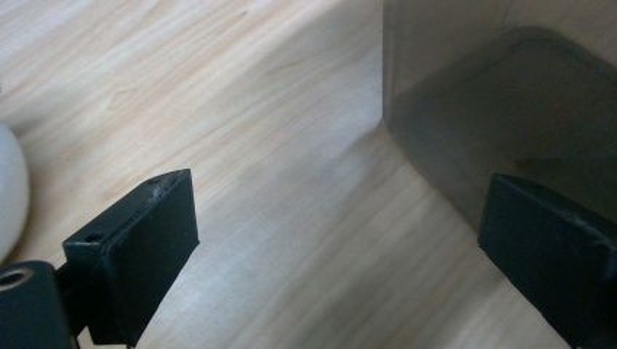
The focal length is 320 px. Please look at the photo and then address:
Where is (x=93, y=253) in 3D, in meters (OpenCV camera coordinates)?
(-0.039, 0.014, 0.057)

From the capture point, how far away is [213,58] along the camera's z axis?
206 mm

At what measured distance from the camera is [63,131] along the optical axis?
0.194m

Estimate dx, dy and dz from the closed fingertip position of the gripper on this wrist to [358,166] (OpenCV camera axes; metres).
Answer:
(0.016, -0.012, 0.048)

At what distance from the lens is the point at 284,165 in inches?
6.55

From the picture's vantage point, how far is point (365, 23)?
0.671 feet

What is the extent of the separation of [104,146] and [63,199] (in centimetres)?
3.6

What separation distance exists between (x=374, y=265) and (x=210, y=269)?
0.076 meters

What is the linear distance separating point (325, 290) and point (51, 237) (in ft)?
0.476

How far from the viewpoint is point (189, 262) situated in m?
0.150

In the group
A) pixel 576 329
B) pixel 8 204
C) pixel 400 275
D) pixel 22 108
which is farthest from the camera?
pixel 22 108

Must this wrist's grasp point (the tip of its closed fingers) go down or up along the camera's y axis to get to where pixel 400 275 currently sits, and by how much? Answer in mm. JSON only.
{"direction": "down", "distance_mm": 36}

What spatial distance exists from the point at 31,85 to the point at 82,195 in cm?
10.7

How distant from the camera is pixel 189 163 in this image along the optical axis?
17.4 cm

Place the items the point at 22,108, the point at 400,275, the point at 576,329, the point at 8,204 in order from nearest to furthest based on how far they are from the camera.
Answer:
the point at 576,329
the point at 400,275
the point at 8,204
the point at 22,108

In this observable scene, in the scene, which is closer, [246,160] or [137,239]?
[137,239]

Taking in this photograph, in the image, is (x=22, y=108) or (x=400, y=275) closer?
(x=400, y=275)

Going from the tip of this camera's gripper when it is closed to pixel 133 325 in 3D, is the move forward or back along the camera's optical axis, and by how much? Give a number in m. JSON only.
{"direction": "back", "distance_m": 0.049}

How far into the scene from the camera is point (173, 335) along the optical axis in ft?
0.450

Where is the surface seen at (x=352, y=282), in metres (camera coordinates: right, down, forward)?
(0.019, 0.047, 0.138)

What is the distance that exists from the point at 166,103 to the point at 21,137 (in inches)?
3.73

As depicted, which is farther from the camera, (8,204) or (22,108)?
(22,108)

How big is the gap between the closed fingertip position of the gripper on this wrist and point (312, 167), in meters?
0.052

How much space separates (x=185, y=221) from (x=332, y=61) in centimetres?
14.4

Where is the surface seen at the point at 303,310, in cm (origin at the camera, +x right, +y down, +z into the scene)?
(-0.2, 5.8, 13.5)

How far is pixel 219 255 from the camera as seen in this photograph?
150mm

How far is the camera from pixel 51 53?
0.228 metres
